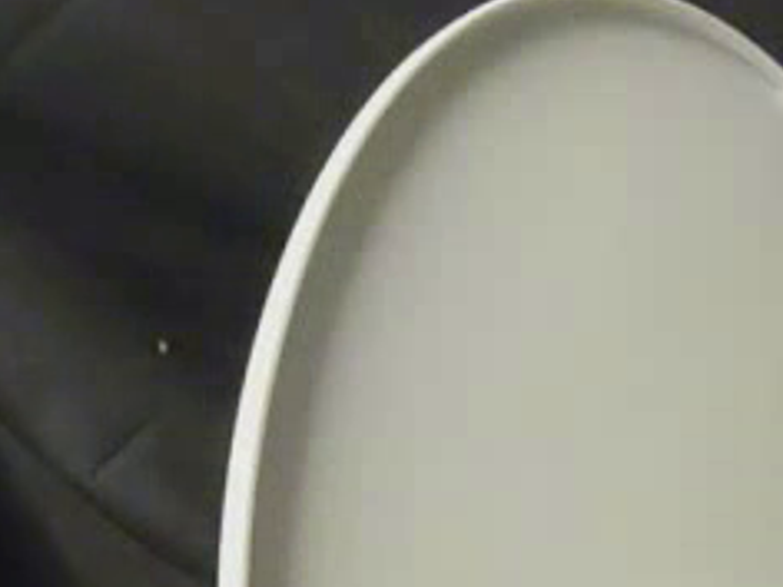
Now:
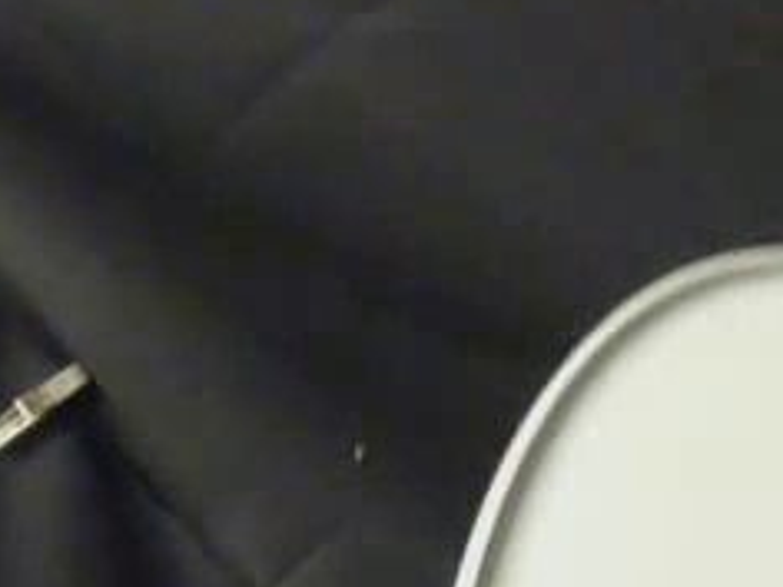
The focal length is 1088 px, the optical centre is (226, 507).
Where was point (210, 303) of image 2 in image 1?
[12, 222]
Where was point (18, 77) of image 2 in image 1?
out of view
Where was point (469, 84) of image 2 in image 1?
[213, 12]
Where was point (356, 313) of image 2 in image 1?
[140, 223]
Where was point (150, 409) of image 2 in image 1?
out of view
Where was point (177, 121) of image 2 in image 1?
out of view
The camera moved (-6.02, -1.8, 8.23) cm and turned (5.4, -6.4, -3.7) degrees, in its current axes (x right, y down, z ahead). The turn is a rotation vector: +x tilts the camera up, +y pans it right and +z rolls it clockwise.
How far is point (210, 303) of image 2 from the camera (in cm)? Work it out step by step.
Match in image 1: (12, 222)
Lens distortion: too large to triangulate
Depth ~ 96.7 cm
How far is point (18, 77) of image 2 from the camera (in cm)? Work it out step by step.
Match in image 1: out of view, so can't triangulate
Depth ~ 87.4 cm
